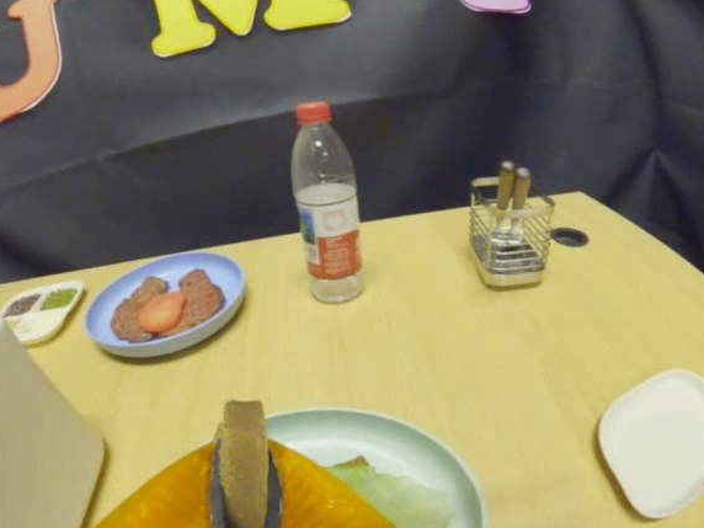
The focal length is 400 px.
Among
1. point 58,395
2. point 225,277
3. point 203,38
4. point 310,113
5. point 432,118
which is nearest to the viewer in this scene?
point 58,395

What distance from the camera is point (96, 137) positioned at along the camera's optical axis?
59.5 cm

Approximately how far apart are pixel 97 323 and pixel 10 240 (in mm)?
479

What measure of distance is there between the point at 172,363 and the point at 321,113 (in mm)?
321

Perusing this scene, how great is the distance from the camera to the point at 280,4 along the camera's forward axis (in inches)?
22.04

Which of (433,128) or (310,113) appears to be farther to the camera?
(433,128)

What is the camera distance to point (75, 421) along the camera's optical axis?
21.5cm

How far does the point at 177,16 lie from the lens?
0.536 m

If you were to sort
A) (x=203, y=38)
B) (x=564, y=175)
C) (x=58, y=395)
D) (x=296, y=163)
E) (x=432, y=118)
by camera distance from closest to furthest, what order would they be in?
1. (x=58, y=395)
2. (x=296, y=163)
3. (x=203, y=38)
4. (x=432, y=118)
5. (x=564, y=175)

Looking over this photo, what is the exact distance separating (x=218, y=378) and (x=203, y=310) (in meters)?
0.110

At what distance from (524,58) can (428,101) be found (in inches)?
10.79

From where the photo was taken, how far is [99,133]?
59.4cm

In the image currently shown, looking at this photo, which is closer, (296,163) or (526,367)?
(526,367)

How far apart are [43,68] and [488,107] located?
0.883 meters

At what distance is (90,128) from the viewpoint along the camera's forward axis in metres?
0.585

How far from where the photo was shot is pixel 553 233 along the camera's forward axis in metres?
0.548

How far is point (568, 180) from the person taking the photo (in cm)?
82.0

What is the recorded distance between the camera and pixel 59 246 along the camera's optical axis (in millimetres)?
657

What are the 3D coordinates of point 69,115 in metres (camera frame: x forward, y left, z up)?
(0.560, 0.512, 0.339)

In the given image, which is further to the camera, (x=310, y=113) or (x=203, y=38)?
(x=203, y=38)

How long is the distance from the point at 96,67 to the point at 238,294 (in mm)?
585

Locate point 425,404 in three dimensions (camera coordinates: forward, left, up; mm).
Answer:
(299, -65, -127)

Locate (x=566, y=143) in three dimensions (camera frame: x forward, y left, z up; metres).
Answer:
(0.773, -0.518, 0.308)
